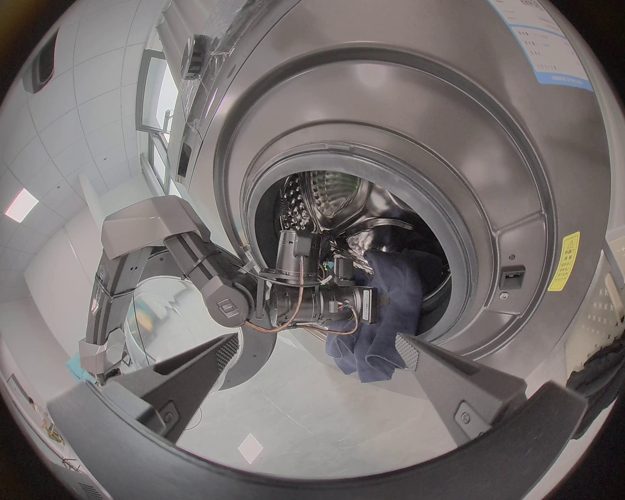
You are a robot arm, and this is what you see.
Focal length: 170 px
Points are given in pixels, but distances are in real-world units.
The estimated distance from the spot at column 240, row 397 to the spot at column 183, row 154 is 35.4 inches.
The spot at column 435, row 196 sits 3.8 inches from the camera.
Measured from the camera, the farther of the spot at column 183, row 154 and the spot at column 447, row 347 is the spot at column 183, row 154.
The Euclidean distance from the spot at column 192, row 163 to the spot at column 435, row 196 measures 13.5 inches.
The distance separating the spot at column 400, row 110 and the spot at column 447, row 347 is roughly 10.4 inches.
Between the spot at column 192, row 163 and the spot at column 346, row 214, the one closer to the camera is the spot at column 192, row 163.
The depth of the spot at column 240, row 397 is 22.1 inches.
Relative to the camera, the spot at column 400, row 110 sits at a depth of 3.1 inches.
